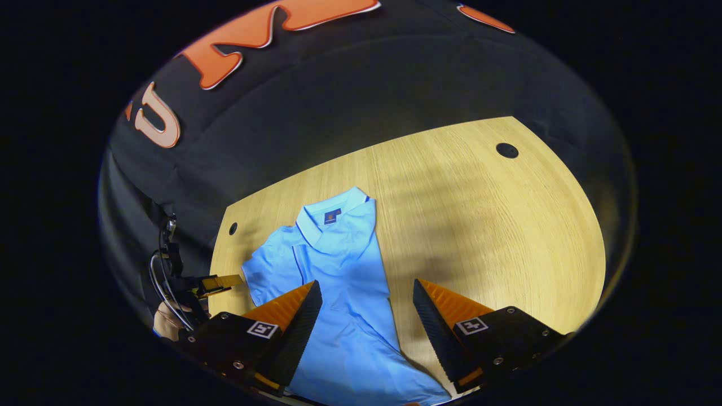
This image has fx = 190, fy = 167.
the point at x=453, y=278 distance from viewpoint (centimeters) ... 21.6
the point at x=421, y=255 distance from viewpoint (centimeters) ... 26.0
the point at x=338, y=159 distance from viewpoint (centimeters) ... 50.3
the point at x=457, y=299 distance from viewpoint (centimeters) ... 9.7
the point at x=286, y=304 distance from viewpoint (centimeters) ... 9.9
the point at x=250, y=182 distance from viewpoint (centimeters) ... 53.9
